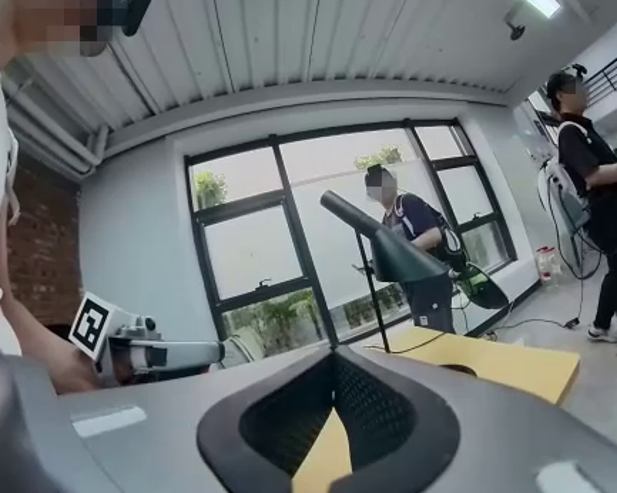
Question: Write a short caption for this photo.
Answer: People wearing backpack gear work in a bright room with large windows.

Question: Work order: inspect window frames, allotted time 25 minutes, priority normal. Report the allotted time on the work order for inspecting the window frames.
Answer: The allotted time is 25 minutes.

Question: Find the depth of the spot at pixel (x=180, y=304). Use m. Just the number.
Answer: 1.61

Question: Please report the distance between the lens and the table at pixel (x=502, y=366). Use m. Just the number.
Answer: 0.34

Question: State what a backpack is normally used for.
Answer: Carrying things on the back

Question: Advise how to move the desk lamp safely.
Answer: Hold it upright by its stand and keep its cord from snagging.

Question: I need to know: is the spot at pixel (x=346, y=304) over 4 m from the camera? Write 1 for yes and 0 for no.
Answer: 0

